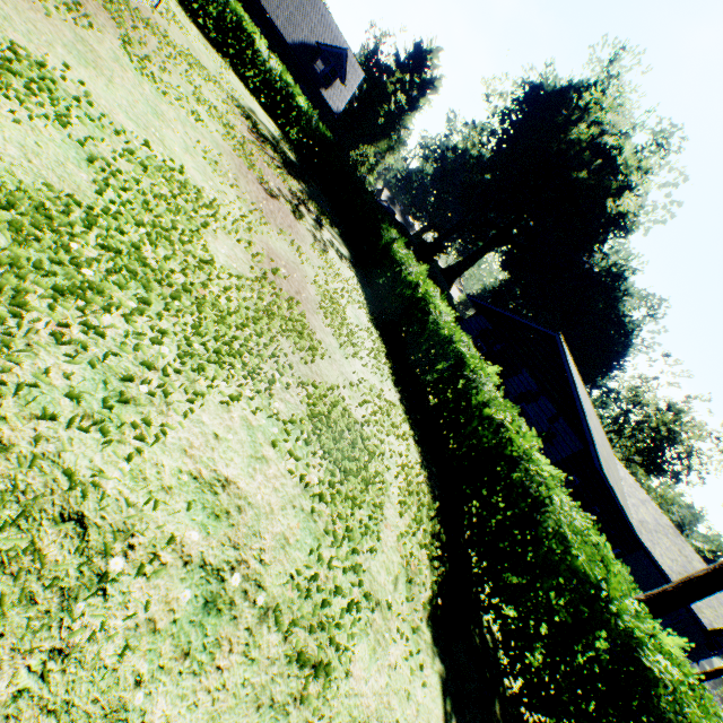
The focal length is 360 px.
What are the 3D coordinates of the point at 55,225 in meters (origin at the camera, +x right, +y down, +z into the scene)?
(-3.09, -1.38, 3.65)

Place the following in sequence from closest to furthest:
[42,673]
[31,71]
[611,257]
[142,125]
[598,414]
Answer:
[42,673] → [31,71] → [142,125] → [611,257] → [598,414]

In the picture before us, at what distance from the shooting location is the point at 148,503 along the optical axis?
2.71 m

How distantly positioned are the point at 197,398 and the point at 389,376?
23.1ft

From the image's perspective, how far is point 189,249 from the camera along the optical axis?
539cm

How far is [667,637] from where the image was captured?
663 cm

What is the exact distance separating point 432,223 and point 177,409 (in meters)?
83.2

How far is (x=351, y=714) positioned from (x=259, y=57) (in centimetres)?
2857

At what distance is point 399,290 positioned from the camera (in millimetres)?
15102

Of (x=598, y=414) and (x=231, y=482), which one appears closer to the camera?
(x=231, y=482)

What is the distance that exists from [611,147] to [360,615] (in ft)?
180

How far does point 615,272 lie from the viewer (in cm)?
4497

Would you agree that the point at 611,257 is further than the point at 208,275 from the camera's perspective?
Yes

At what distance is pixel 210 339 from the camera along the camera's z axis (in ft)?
14.4

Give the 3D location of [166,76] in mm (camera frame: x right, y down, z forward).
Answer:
(-5323, -7792, 9875)

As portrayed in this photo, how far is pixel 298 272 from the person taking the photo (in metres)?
9.11

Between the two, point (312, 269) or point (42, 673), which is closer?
point (42, 673)

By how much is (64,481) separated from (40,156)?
3907mm

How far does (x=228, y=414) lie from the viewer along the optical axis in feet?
13.3

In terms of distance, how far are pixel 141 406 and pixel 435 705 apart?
599 centimetres

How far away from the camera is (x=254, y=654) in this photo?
325cm

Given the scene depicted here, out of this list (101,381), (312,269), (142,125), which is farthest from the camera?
(312,269)

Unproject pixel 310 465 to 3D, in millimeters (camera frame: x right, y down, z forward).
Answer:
(-669, 1359, 4703)
